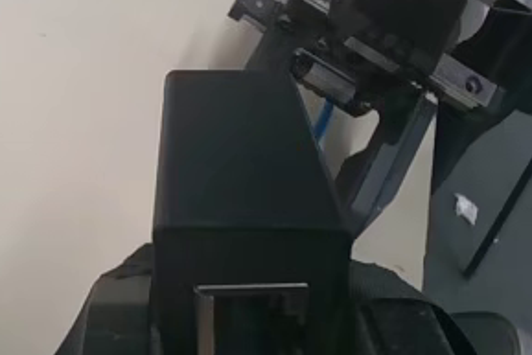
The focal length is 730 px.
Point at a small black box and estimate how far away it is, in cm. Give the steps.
Location: (249, 320)
Edges: (159, 329), (336, 334)
Size in pixels = √((336 − 159)² + (334 − 329)²) = 177 px
Real size ≈ 1.8 cm
Depth = focal length × real size / size in pixels = 730 × 1.8 / 177 = 7.4 cm
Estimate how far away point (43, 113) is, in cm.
24.5
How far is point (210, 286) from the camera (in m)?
0.075
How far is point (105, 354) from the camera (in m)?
0.071
